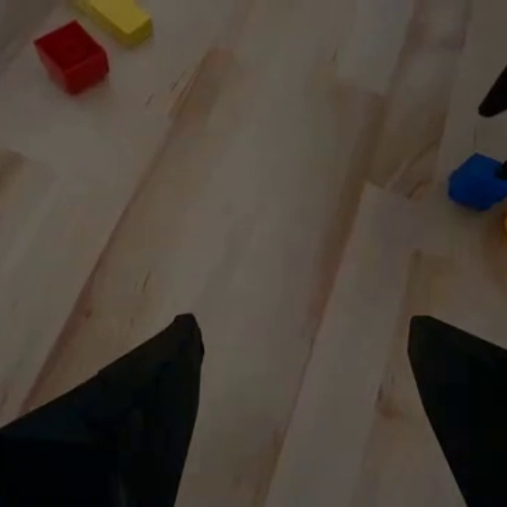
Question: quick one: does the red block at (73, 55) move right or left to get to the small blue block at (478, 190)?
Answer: right

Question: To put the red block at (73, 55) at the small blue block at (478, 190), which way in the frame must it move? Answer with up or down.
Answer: down

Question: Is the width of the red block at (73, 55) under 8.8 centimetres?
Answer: yep

